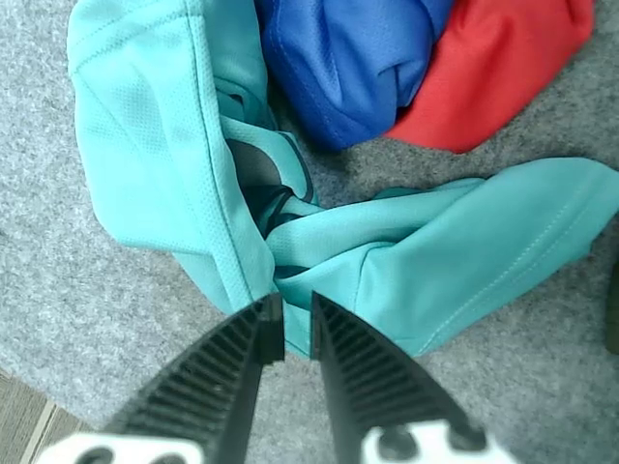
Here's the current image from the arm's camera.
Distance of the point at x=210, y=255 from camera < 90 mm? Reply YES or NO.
NO

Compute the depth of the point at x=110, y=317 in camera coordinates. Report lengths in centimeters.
Depth: 24.6 cm.

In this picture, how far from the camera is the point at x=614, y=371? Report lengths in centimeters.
Close to 19.6 cm.

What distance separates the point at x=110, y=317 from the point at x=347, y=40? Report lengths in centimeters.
Roughly 19.4 cm in a straight line.

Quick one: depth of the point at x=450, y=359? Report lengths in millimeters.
The depth is 207 mm.

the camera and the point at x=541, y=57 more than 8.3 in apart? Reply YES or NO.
NO

